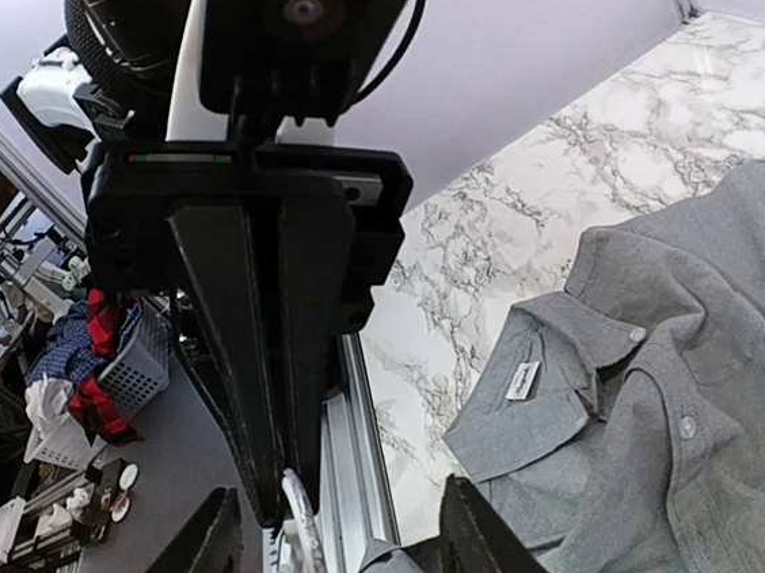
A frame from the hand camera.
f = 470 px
> If the image is split into two equal columns numbered 0 and 1 from the right, which holds the button located at (x=687, y=424), column 1 or column 0? Format: JSON
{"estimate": "column 0"}
> Would the cloth located at (x=630, y=468) get closer to the centre if the camera's view shifted right? Format: JSON
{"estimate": "yes"}
> With the camera's rightward direction counted as positive, is the sideways correction the gripper needs to line up with the button located at (x=687, y=424) positive or negative? Format: JSON
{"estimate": "positive"}
